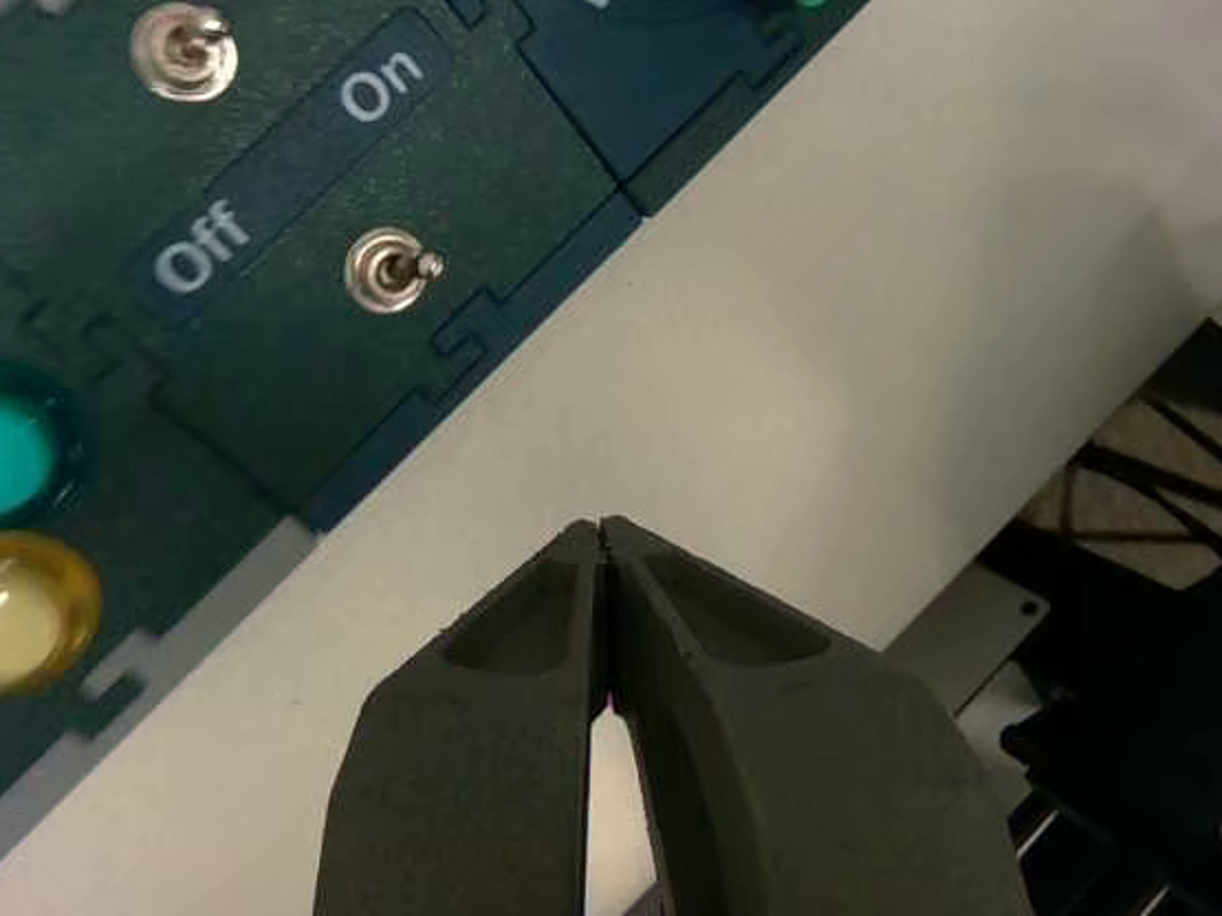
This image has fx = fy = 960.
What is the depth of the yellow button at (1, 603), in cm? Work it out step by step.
True span ≈ 2.8 cm
Edges: (1, 533), (1, 690)
Span in pixels = 690 − 533 = 157 px
Depth = focal length × true span ÷ span in pixels = 960 × 2.8 ÷ 157 = 17.1 cm
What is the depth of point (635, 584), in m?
0.11
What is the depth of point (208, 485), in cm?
19.0
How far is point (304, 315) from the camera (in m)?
0.19
